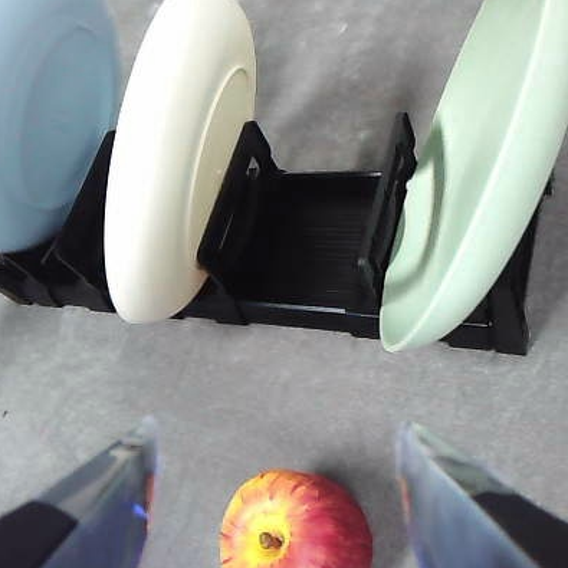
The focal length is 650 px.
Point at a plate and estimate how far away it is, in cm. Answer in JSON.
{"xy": [190, 91], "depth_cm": 29.9}
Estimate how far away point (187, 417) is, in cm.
42.1
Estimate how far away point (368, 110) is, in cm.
48.2
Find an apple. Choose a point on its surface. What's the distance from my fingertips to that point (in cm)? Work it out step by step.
Where the fingertips would meet: pixel (279, 441), depth ≈ 13.4 cm
Apple: pixel (295, 534), depth ≈ 29.6 cm
Forward = object depth − fingertip depth = 29.6 − 13.4 = 16.2 cm
Right of the fingertips ≈ 0.7 cm
Down from the fingertips ≈ 7.4 cm
Straight-line distance = √(forward² + right² + down²) = √(16.2² + 0.7² + 7.4²) = 17.8 cm
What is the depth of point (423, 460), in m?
0.113
